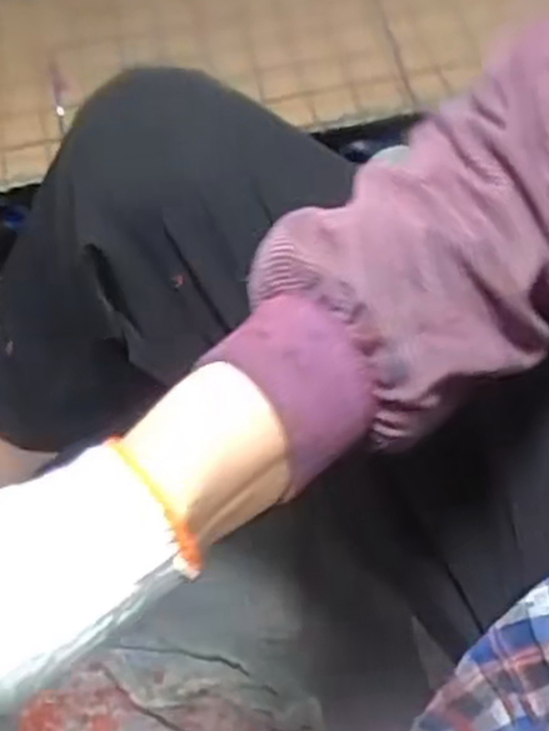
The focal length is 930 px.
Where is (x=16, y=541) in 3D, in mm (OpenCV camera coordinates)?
(-74, 51, 262)

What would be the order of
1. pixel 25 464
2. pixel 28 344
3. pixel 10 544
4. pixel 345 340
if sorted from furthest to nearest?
pixel 25 464
pixel 28 344
pixel 345 340
pixel 10 544

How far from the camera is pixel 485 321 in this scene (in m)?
0.328

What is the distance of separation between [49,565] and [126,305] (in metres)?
0.213

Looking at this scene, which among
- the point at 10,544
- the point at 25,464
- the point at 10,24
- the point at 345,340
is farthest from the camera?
the point at 10,24

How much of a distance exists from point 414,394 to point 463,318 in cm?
3.4

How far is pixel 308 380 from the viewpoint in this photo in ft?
1.001

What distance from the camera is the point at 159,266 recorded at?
0.438 metres

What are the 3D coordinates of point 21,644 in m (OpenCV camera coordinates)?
(-0.067, 0.074, 0.242)

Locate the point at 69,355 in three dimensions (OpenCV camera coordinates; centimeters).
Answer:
(-11.6, -0.5, 52.2)

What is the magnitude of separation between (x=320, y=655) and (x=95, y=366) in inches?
13.86

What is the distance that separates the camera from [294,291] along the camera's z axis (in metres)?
0.317

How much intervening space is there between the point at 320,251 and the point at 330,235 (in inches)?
0.39

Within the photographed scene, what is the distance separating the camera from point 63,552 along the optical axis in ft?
0.863

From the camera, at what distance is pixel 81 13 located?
753mm

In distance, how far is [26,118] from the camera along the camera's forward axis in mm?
742

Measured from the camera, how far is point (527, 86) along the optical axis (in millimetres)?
334

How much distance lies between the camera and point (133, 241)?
432 millimetres

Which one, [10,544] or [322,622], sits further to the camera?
[322,622]

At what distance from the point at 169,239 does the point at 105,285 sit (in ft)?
0.137

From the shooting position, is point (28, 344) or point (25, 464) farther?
point (25, 464)

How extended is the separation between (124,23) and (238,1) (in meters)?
0.092
